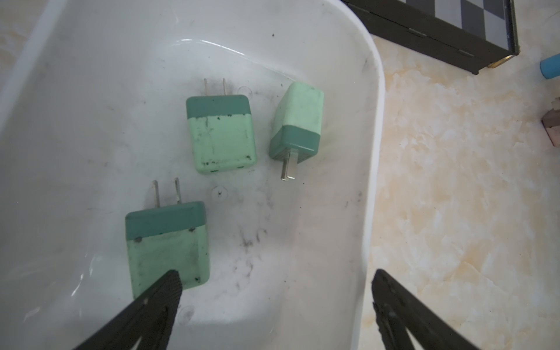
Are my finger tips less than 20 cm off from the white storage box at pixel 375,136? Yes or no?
yes
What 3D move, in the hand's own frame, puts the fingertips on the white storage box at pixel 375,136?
right by 5.6 cm / up by 5.4 cm / forward by 4.7 cm
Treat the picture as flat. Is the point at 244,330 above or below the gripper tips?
below
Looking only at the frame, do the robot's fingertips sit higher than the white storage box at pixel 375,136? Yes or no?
no
